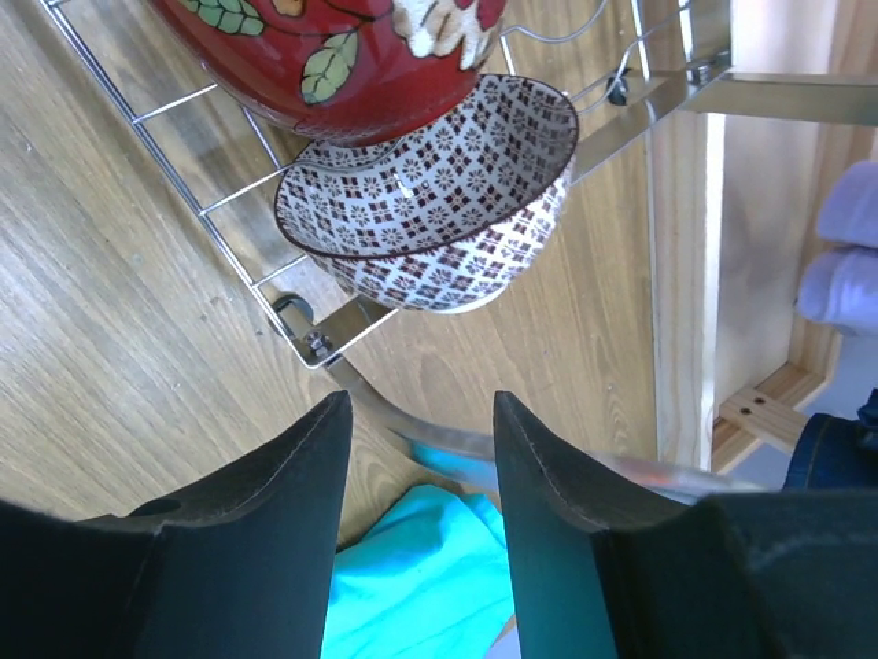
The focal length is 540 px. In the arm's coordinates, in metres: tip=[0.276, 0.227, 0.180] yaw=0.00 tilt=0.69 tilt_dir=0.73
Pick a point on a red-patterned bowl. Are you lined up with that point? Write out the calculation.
Red-patterned bowl: pixel (343, 72)
Where the gripper would land if it went straight down: (260, 255)
Gap right in the picture ~ -0.002 m
Gap up in the picture ~ 0.084 m
Picture right, in the arm's axes = (cos(yaw), sin(yaw)) = (cos(0.00), sin(0.00)) = (1.000, 0.000)
Picture up, in the arm's axes = (-sin(yaw), cos(yaw)) = (0.000, 1.000)
Move = gap right * picture right + gap up * picture up = -0.002 * (1.000, 0.000) + 0.084 * (0.000, 1.000) = (-0.002, 0.084) m
Target = tip + move = (0.276, 0.227) + (-0.002, 0.084) = (0.274, 0.311) m
Distance to move = sqrt((-0.002)**2 + 0.084**2) = 0.084 m
Lined up (within 0.02 m)? 0.084 >= 0.02, so no
